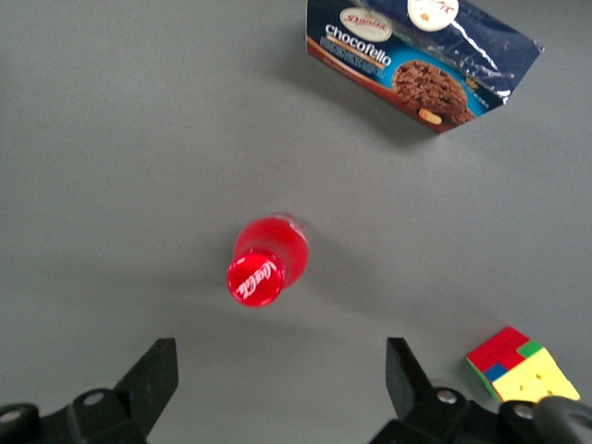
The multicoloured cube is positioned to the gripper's right.
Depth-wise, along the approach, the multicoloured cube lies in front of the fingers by 14.7 cm.
